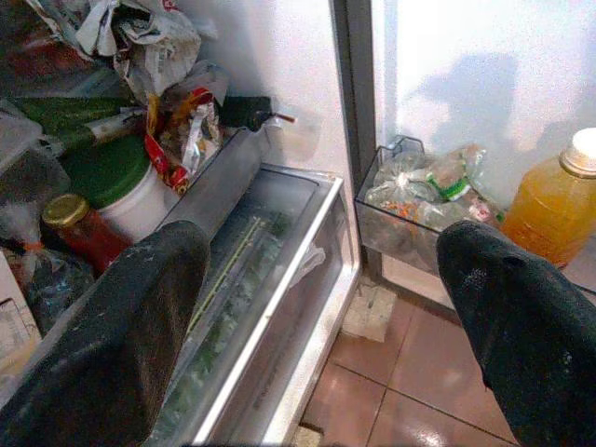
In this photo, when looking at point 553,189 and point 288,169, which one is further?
point 288,169

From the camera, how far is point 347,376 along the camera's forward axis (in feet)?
2.582

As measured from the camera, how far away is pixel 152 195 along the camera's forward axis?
0.442 meters

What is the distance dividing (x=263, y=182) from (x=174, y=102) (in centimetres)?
21.5

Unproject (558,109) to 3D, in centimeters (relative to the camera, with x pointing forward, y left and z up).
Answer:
(35.1, -23.9, 10.7)

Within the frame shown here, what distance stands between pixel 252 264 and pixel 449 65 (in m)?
0.353

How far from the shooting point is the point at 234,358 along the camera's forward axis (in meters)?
0.468

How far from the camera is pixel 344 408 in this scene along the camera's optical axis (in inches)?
29.69

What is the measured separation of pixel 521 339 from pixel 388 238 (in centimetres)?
42.0

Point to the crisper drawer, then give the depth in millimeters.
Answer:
[252,280], 536 millimeters

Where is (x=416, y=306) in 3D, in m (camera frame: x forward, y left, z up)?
(0.844, -0.257, -0.182)

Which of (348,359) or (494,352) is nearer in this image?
(494,352)

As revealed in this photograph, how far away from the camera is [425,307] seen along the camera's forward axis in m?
0.838

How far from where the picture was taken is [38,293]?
34.3cm

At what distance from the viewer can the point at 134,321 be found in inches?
2.39

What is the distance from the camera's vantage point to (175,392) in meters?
0.450

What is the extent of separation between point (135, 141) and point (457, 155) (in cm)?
36.8

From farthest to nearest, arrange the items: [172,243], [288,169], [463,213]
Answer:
[288,169], [463,213], [172,243]
